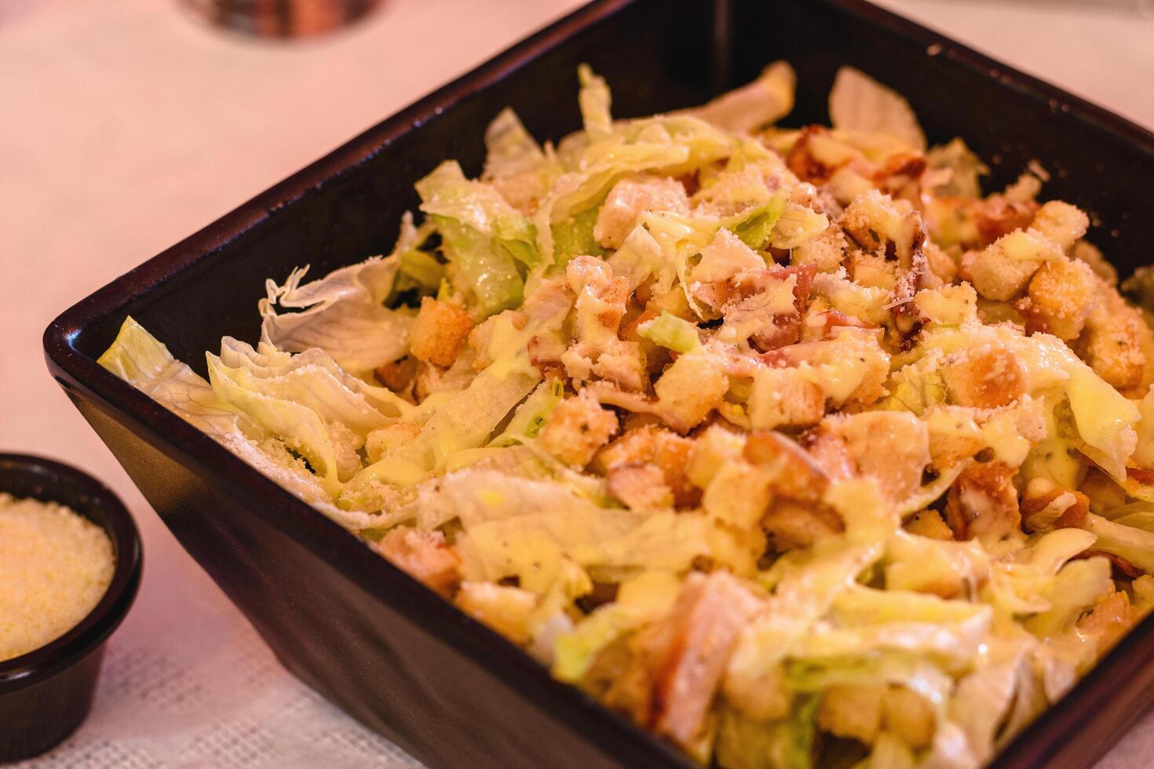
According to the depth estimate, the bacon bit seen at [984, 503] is 42.9 cm from the camera.
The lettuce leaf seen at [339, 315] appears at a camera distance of 50.8 cm.
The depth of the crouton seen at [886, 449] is 41.7 cm.
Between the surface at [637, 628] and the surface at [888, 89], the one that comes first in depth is the surface at [637, 628].
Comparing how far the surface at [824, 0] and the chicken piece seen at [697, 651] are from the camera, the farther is the surface at [824, 0].
